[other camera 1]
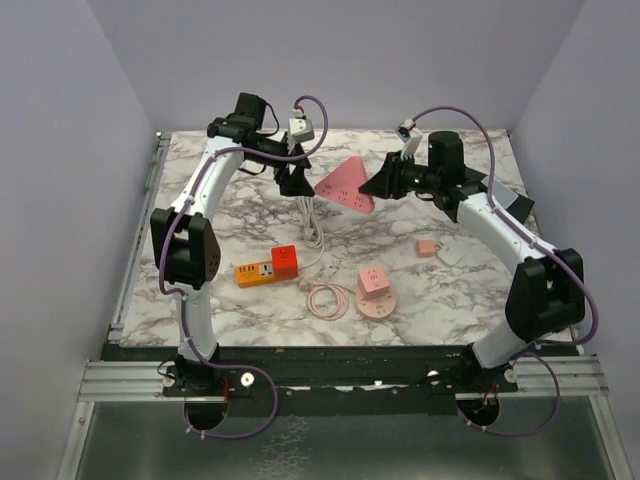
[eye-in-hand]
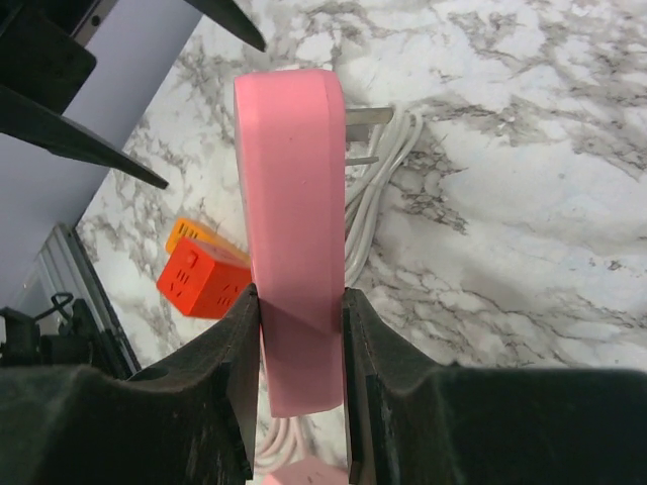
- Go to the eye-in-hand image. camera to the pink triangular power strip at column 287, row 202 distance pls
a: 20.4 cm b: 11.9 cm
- b
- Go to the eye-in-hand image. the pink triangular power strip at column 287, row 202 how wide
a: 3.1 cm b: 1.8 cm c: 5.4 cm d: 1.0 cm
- a
